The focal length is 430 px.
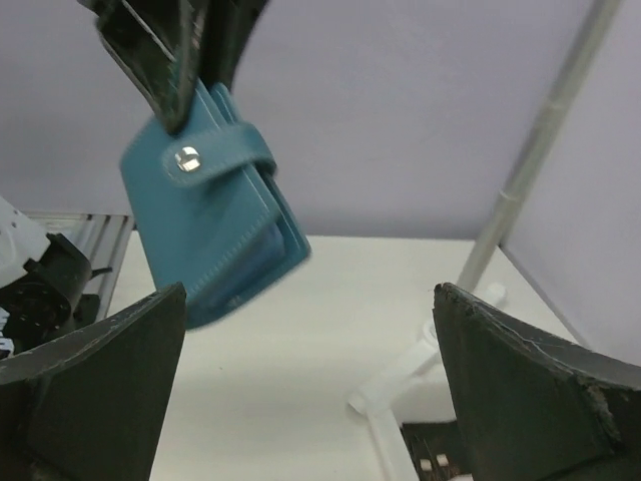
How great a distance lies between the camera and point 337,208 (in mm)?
828

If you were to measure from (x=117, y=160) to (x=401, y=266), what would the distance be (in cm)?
51.2

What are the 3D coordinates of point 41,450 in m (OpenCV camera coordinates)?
(-0.046, 0.034, 0.069)

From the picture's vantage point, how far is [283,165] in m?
0.759

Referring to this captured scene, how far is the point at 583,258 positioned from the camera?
28.11 inches

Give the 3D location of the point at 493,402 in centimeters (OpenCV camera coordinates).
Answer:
(4.0, 3.8, 10.1)

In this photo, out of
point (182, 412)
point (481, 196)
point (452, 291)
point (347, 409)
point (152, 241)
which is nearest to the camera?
point (452, 291)

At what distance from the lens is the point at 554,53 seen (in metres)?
0.720

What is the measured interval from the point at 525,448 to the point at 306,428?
437 millimetres

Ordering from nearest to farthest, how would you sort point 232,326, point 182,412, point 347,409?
point 182,412 < point 347,409 < point 232,326

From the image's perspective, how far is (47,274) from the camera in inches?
16.44

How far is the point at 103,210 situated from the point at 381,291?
50.0cm

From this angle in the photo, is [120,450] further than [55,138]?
No

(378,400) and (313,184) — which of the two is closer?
(378,400)

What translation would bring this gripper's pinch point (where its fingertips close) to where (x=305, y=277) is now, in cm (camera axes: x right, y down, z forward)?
(-2.0, 4.2, 55.5)

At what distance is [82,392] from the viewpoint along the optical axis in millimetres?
81

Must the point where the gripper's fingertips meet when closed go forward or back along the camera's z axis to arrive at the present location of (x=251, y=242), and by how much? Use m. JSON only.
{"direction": "forward", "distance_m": 0.022}

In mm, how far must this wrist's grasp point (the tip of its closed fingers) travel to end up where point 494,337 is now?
66

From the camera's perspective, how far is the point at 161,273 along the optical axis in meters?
0.195

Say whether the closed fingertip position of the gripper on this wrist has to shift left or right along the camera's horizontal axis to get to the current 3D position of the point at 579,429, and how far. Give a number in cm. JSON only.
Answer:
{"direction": "right", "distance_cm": 4.5}

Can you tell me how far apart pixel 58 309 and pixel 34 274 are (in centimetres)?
4.4

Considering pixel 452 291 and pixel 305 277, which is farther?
pixel 305 277

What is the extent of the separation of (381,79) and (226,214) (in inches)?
23.29

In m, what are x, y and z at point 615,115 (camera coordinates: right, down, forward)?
(0.453, -0.191, 0.667)

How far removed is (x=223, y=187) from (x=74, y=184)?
0.656m

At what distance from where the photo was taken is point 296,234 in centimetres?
17.9

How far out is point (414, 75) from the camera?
704mm
